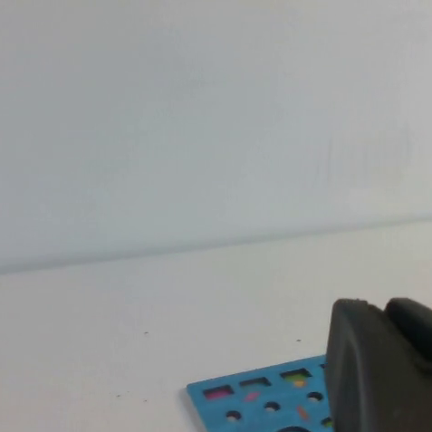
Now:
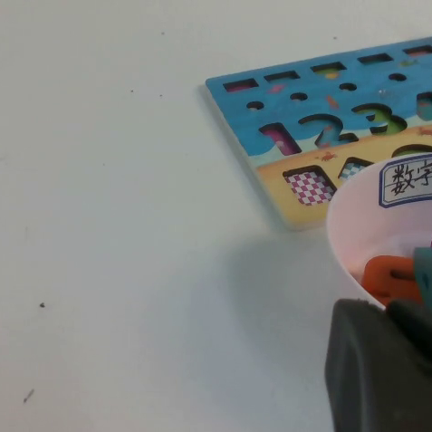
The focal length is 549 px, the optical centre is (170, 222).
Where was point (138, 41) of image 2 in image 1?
[125, 340]
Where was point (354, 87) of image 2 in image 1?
[321, 396]
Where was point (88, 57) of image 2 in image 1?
[79, 358]
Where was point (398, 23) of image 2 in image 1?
hidden
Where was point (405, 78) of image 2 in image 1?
hidden
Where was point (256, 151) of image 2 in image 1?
out of view
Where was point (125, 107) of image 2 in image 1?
[112, 415]
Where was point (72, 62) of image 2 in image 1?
[65, 363]
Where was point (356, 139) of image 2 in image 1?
out of view
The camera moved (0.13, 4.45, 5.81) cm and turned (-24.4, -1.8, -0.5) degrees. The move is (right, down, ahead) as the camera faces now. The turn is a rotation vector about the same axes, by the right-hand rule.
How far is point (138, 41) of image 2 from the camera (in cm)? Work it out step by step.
In image 1: (125, 340)
Lens distortion: small
With the camera's turn undone = (125, 340) rotated by (24.4, 1.8, 0.5) degrees = (143, 102)
Disparity in y = 102 - 41 = 61 px
Pixels from centre = 102 - 222 = -120 px
Depth = (focal length * move down - pixels from centre * move ahead) / disparity = (549 * 4.45 - (-120) * 5.81) / 61 = (2443.05 - (-697.2)) / 61 = 3140.25 / 61 = 51.5 cm
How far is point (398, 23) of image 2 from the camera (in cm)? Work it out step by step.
In image 1: hidden, so can't triangulate
Depth by eye ≈ 50.2 cm
